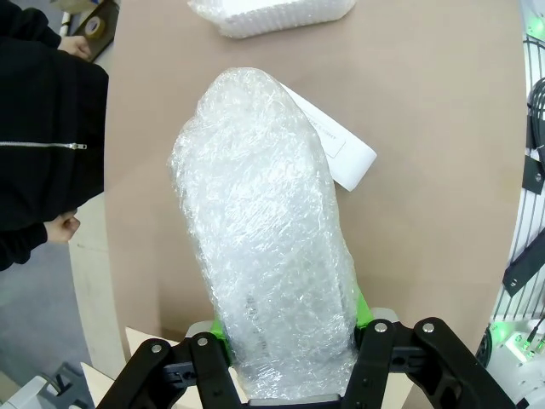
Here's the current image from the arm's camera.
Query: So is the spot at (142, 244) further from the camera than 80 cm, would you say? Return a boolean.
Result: false
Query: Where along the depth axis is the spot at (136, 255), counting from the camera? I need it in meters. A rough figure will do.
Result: 0.43 m
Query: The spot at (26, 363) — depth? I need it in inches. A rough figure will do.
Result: 78 in
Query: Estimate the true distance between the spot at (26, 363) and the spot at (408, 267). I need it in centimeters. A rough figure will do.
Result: 330 cm
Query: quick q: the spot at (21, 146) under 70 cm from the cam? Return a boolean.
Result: true
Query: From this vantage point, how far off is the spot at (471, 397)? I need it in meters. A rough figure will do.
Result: 0.06 m
